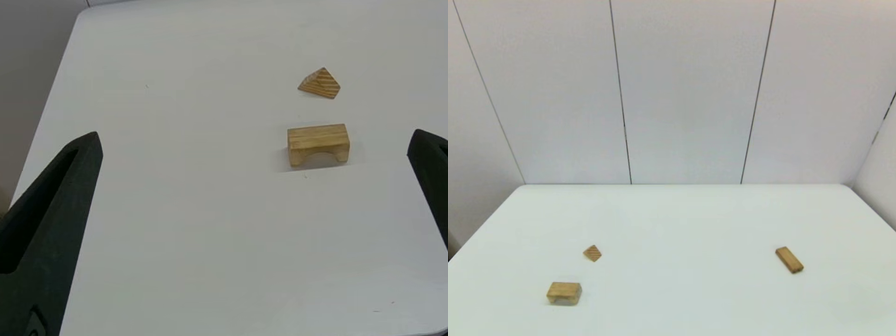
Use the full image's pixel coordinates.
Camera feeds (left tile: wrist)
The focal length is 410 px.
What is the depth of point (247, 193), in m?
0.421
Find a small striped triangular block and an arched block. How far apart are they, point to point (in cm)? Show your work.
Small striped triangular block: at (321, 83), depth ≈ 49.9 cm
Arched block: at (318, 144), depth ≈ 41.3 cm
Gap across the image ≈ 8.2 cm
Depth gap = 49.9 - 41.3 = 8.6 cm
Straight-line distance = sqrt(gap across the image^2 + depth gap^2) = sqrt(8.2^2 + 8.6^2) = 11.9 cm
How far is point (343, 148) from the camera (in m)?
0.416
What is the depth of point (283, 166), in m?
0.438
